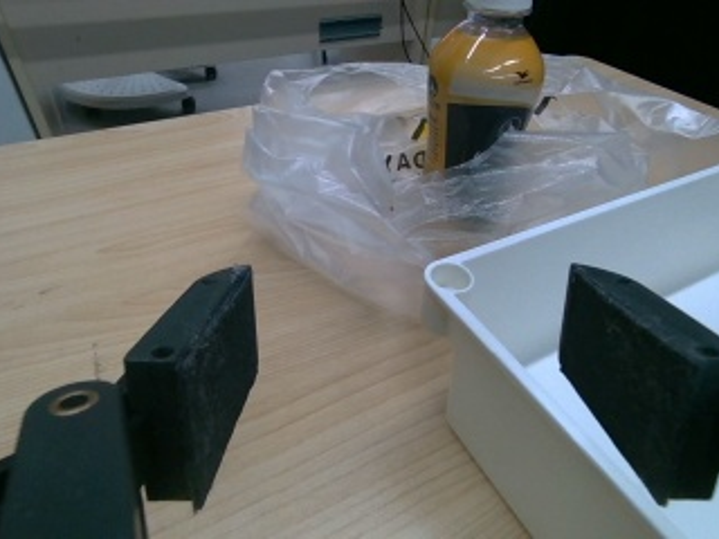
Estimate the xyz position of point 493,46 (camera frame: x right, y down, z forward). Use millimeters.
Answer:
(62, -104, 226)

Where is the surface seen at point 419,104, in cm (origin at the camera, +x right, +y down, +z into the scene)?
(4.6, -12.9, 38.0)

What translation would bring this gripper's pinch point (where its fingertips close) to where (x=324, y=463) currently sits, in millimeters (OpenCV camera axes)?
(-25, 78, 100)

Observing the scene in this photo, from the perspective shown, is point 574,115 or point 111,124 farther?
point 111,124

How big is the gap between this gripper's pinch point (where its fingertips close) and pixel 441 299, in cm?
6.9

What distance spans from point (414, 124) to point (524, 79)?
160 millimetres

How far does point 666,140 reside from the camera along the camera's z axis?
0.34 metres

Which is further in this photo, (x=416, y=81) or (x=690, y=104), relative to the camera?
(x=690, y=104)

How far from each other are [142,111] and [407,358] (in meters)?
1.89

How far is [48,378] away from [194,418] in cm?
21.4

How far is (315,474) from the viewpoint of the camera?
0.21 metres

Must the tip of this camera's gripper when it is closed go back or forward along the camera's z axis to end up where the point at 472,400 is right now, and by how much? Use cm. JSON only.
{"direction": "forward", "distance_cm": 7.9}

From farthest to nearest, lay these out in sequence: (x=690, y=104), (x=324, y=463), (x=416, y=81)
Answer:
(x=690, y=104), (x=416, y=81), (x=324, y=463)

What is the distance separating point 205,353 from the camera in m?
0.07

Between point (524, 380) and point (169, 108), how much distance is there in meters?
1.96

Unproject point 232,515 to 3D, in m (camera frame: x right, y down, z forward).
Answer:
(-0.051, 0.099, 0.195)

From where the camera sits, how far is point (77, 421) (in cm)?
6.1

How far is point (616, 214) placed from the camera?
0.23 m

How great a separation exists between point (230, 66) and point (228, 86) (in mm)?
237

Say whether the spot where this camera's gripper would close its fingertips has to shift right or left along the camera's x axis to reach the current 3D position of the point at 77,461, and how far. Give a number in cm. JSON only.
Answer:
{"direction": "left", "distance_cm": 4.2}

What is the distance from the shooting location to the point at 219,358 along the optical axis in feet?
0.27

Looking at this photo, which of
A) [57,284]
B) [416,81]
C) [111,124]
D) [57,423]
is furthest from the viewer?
[111,124]

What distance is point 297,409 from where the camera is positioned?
9.17 inches

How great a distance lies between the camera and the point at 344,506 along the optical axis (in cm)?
20.0

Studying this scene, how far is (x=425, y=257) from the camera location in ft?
0.66

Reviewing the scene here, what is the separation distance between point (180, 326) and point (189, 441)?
17mm

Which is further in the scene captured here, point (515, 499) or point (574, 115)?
point (574, 115)
